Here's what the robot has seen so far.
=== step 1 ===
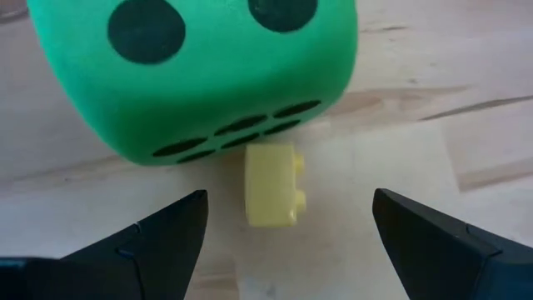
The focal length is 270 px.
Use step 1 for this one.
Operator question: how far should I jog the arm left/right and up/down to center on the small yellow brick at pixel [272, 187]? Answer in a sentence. Move 0.9 cm to the left and 0.6 cm up to align with the small yellow brick at pixel [272, 187].
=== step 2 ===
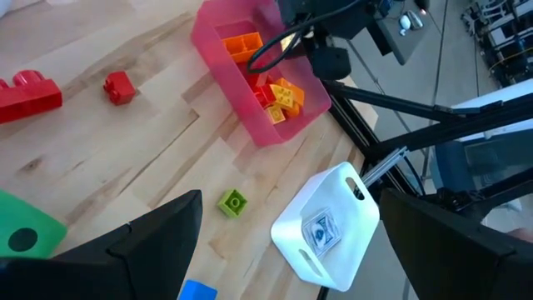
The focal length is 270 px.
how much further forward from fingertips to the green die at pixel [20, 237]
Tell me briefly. About 7.4 cm, forward only.
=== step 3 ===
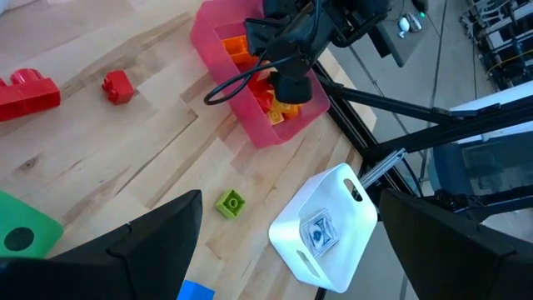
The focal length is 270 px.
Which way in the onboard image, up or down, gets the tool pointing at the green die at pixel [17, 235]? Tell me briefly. Direction: down.
